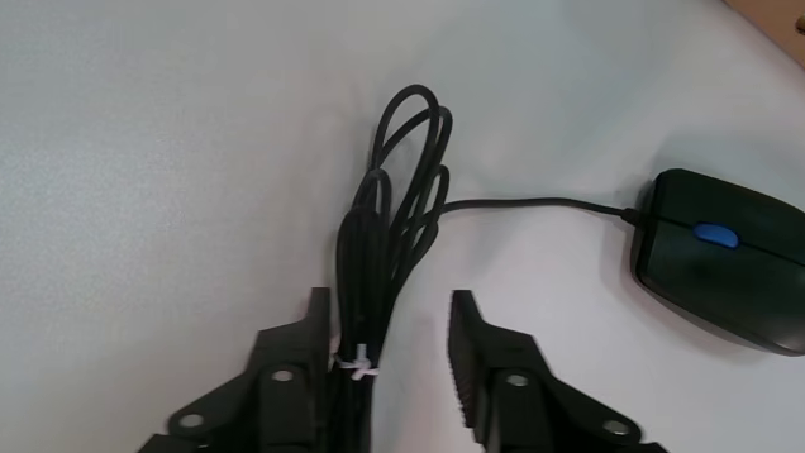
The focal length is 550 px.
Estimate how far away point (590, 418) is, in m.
0.108
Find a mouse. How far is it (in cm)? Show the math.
Location: (742, 260)
Edge pixels: (715, 324), (769, 197)
Span in the image = √((769 - 715)² + (324 - 197)²) = 138 px
True span ≈ 5.7 cm
Distance = focal length × true span / span in the image = 550 × 5.7 / 138 = 22.7 cm
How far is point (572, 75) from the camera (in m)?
0.221
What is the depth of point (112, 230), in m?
0.171
